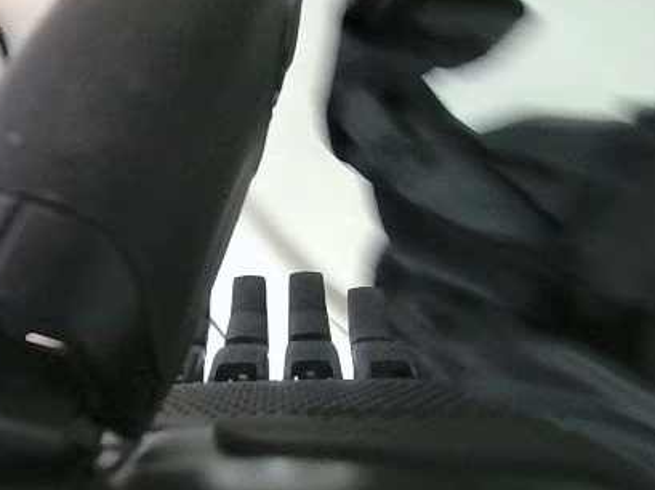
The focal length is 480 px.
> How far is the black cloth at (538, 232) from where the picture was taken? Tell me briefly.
354 mm or so.
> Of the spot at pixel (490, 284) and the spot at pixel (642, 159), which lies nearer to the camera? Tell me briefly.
The spot at pixel (642, 159) is nearer the lens.
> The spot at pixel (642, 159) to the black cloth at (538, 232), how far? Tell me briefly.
Just about 71 mm.
